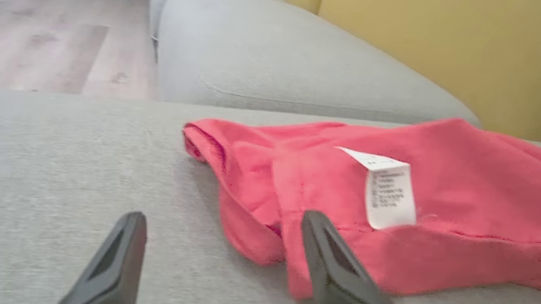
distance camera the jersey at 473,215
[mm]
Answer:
228
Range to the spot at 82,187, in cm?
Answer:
23.6
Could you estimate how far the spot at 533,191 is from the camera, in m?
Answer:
0.240
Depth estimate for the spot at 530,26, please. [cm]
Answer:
79.3
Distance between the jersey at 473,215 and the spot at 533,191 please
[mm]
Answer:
42
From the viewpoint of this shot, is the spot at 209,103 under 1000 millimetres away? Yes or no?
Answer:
yes
